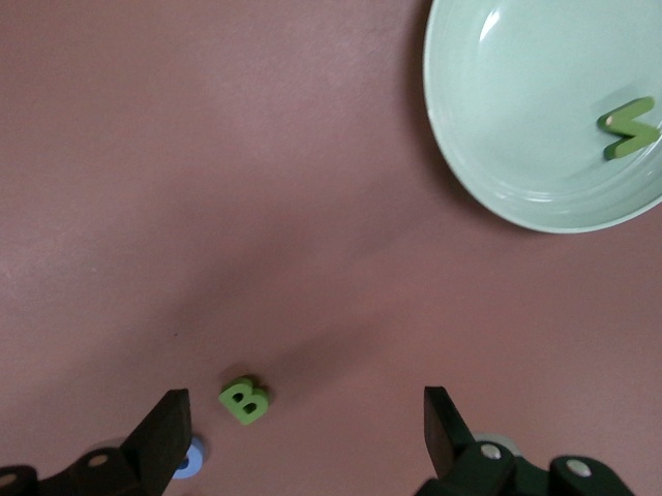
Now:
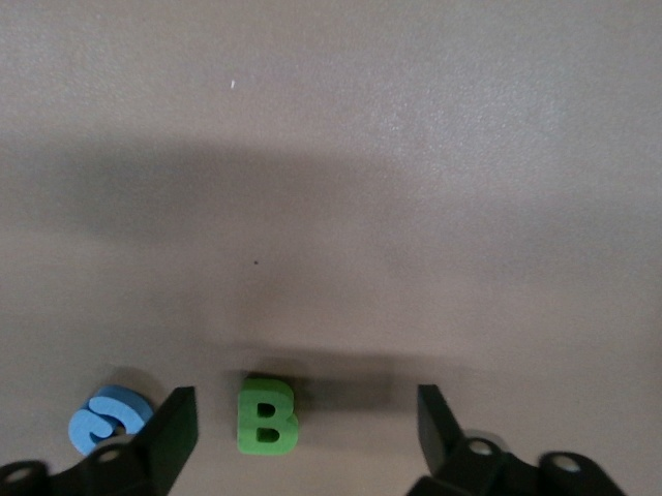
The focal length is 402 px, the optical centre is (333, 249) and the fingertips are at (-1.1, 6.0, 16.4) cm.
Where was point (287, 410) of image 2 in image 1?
[249, 393]
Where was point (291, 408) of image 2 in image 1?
[251, 388]
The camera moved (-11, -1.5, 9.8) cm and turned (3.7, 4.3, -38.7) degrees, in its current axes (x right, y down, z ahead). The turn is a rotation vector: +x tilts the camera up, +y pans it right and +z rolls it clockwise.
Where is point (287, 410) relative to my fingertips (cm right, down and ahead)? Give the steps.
Same point in image 1: (249, 393)
Lens distortion: small
Without the rotation = (249, 393) rotated by (-3.7, -4.3, 38.7) degrees = (133, 326)
Shift in x = 133 − 287 = -154 px
Pixels from centre = 133 − 333 = -200 px
Depth = (focal length × move right − pixels from centre × move ahead) ÷ shift = (402 × (-11) − (-200) × 9.8) ÷ (-154) = (-4422 − (-1960)) ÷ (-154) = -2462 ÷ (-154) = 16.0 cm
Right of the camera = (x − centre x) × depth ÷ focal length = (287 − 333) × 16.0 ÷ 402 = -1.8 cm
Down from the camera = (y − centre y) × depth ÷ focal length = (410 − 249) × 16.0 ÷ 402 = 6.4 cm
From the fingertips = (right, down, depth) − fingertips = (-1.8, 6.4, 16.0) − (-1.1, 6.0, 16.4) = (-0.7, 0.4, -0.4) cm
Is that point where the fingertips would close? yes
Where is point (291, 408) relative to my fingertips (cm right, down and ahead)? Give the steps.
Same point in image 1: (251, 388)
Lens distortion: small
Without the rotation = (251, 388) rotated by (-3.7, -4.3, 38.7) degrees = (138, 323)
Shift in x = 138 − 291 = -153 px
Pixels from centre = 138 − 333 = -195 px
Depth = (focal length × move right − pixels from centre × move ahead) ÷ shift = (402 × (-11) − (-195) × 9.8) ÷ (-153) = (-4422 − (-1911)) ÷ (-153) = -2511 ÷ (-153) = 16.4 cm
Right of the camera = (x − centre x) × depth ÷ focal length = (291 − 333) × 16.4 ÷ 402 = -1.7 cm
Down from the camera = (y − centre y) × depth ÷ focal length = (408 − 249) × 16.4 ÷ 402 = 6.5 cm
From the fingertips = (right, down, depth) − fingertips = (-1.7, 6.5, 16.4) − (-1.1, 6.0, 16.4) = (-0.6, 0.5, 0.0) cm
Is that point where the fingertips would close? yes
